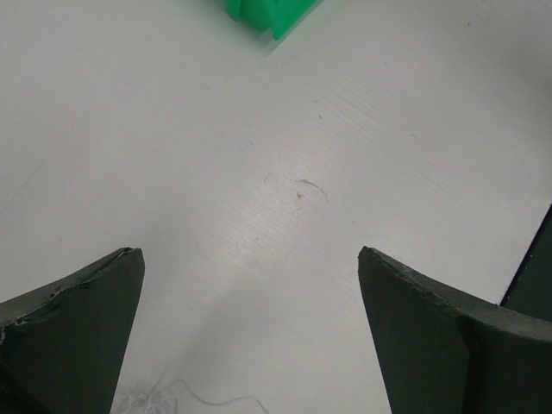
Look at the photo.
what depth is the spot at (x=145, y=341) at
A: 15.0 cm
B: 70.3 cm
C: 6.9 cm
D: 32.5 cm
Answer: D
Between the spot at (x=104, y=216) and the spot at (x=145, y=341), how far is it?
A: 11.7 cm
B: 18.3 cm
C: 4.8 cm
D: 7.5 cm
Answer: A
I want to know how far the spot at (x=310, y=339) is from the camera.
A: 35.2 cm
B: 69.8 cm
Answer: A
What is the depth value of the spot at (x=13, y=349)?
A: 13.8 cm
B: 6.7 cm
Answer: B
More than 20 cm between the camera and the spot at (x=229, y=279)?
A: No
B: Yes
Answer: B
